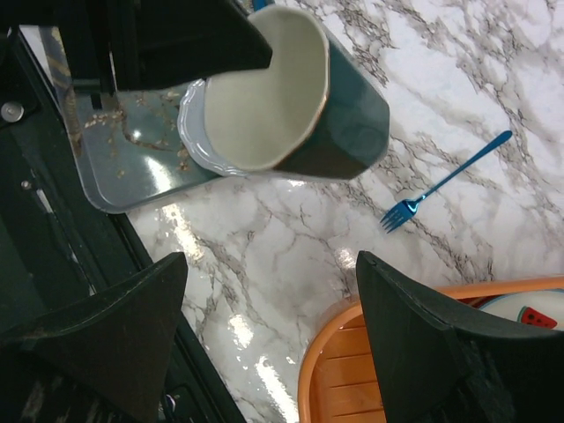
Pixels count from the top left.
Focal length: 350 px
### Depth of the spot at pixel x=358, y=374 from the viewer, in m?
0.401 meters.

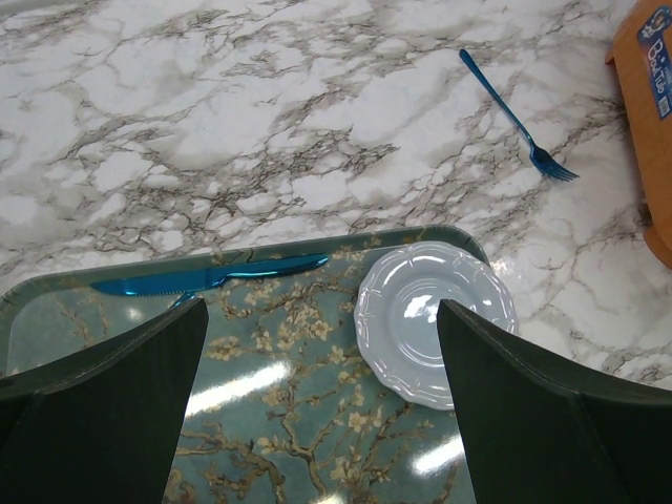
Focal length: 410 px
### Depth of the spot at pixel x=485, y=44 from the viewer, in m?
0.518 meters.

